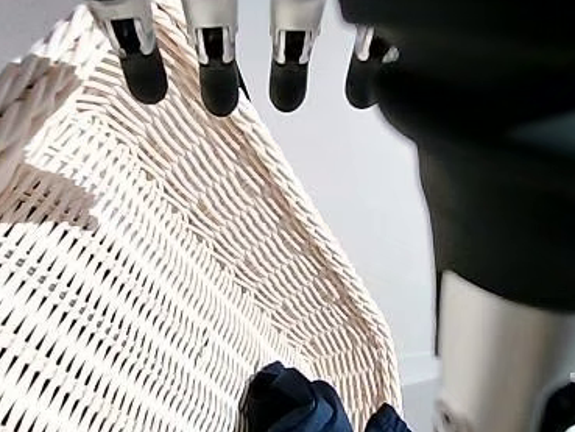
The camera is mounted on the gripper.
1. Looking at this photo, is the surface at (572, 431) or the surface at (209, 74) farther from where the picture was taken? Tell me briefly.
That would be the surface at (209, 74).
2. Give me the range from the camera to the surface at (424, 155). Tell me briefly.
Roughly 6.4 centimeters.
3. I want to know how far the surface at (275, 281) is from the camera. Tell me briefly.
Looks like 31.2 centimeters.
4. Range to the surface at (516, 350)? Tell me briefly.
7.0 centimeters from the camera.
